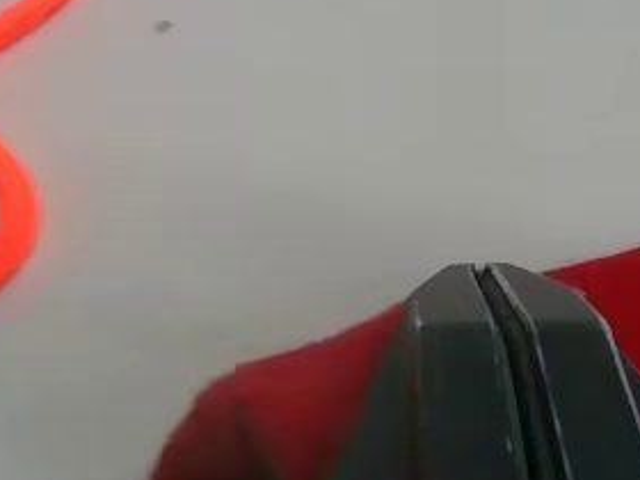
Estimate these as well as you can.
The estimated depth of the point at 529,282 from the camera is 0.084 m.
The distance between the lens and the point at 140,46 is 0.147 m.
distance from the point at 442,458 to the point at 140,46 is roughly 0.104 m
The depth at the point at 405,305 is 0.083 m.
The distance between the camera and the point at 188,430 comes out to 0.094 m.
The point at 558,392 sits 0.068 m from the camera.
